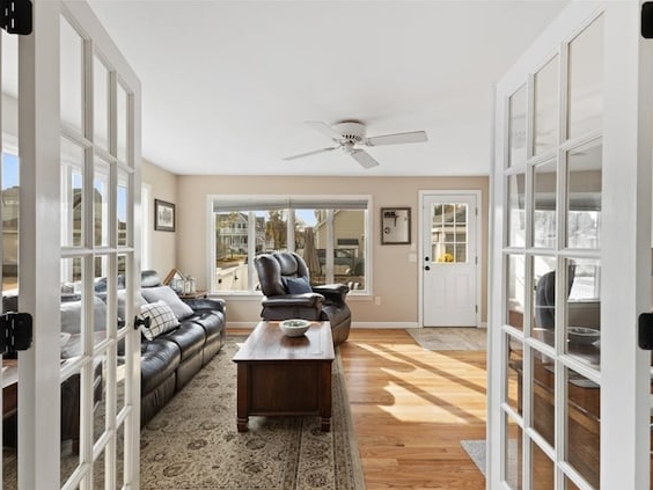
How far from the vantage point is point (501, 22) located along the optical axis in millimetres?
1704

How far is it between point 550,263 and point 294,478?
1.68m

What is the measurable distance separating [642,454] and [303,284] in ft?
12.7

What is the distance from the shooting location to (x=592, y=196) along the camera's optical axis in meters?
0.99

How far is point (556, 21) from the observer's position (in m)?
1.11

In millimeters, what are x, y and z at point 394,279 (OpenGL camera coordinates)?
(1041, -538, -5423)

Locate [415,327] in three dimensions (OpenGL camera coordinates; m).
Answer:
(1.35, -1.26, -5.38)

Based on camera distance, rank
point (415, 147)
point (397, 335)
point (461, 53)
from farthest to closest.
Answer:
point (397, 335) > point (415, 147) > point (461, 53)

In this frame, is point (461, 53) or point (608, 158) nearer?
point (608, 158)

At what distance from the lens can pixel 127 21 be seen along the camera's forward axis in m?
1.67

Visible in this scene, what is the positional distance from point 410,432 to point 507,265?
1.50 m

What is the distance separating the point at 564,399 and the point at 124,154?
5.91 ft

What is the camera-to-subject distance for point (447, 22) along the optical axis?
170cm

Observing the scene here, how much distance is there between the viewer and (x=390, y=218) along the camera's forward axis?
17.7 ft

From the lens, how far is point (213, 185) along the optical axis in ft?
17.5

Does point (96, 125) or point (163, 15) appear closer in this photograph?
point (96, 125)

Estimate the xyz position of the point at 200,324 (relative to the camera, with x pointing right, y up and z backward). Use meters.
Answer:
(-1.26, -0.80, -3.49)

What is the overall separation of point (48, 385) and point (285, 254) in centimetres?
396

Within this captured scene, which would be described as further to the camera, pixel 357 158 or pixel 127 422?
pixel 357 158

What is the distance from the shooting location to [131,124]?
1447 mm

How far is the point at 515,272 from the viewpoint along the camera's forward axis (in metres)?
1.41

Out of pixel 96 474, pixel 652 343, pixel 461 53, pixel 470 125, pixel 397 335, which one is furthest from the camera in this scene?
pixel 397 335

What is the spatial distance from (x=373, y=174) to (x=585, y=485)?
4580mm
